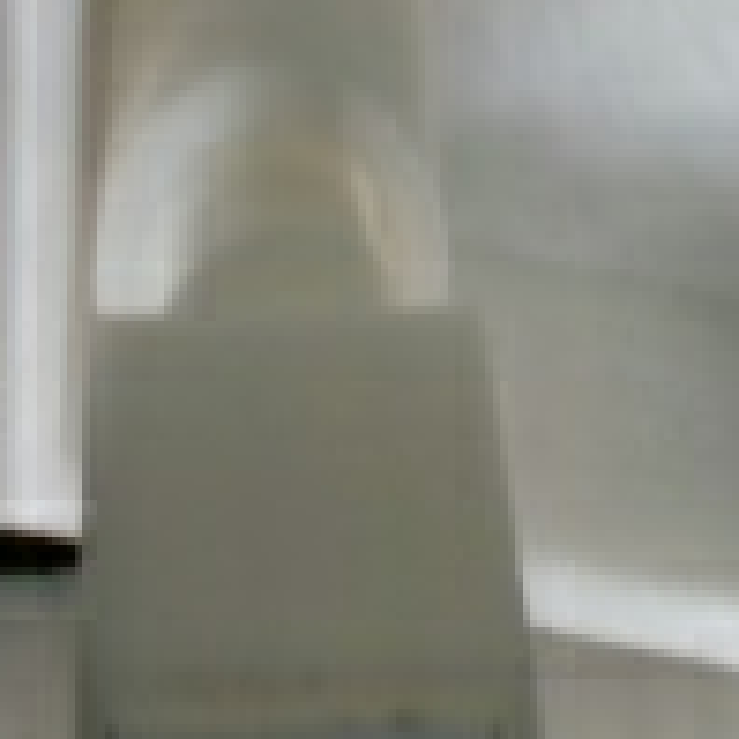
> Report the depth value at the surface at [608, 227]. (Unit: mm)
143
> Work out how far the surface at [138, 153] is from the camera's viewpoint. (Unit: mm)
99
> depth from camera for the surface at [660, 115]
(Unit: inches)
5.4
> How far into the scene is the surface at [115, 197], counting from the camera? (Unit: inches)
4.0
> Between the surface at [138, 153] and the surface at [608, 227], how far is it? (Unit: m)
0.065
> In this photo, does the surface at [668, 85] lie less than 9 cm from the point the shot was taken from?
No.
